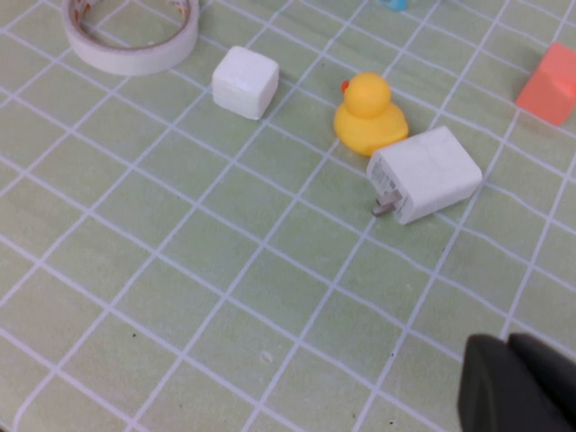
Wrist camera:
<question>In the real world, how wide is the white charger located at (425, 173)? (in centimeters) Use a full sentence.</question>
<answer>The white charger located at (425, 173) is approximately 6.2 cm in width.</answer>
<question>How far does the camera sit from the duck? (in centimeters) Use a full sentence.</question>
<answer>The z-distance from the camera to the duck is 36.5 cm.</answer>
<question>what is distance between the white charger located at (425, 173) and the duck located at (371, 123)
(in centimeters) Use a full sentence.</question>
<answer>The direct distance between the white charger located at (425, 173) and the duck located at (371, 123) works out to 5.2 cm.</answer>
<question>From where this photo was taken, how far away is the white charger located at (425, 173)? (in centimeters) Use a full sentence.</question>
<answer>The white charger located at (425, 173) sits 34.3 cm from the camera.</answer>
